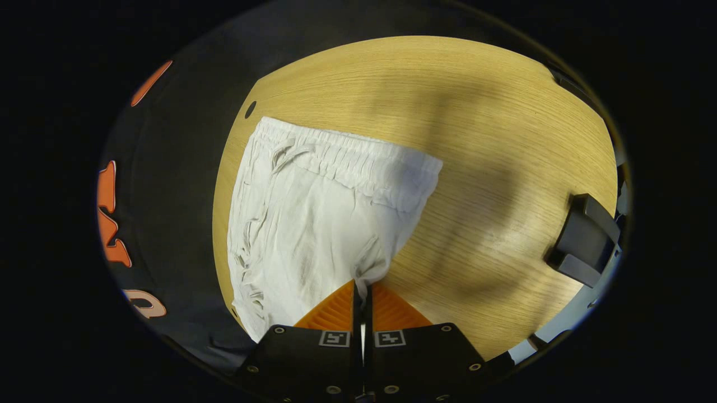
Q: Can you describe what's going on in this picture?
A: A black and orange gripper is pinching a white garment with a gathered waistband that lies on a light wood-grain table.
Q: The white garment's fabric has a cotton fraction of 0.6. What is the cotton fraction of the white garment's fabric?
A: The cotton fraction of its fabric is 0.6.
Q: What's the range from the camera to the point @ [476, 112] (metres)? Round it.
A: 0.09 meters
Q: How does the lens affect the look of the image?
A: It gives a wide fisheye view, with curved edges and black corners.
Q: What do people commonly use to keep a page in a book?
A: A bookmark
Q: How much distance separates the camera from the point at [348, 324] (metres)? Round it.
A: 0.08 meters
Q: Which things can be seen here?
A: A white garment, a wood-grain table, a black and orange gripper, a black object at the table's right side, and a dark surface with orange markings on the left.
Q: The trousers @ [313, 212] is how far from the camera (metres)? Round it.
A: 0.16 meters
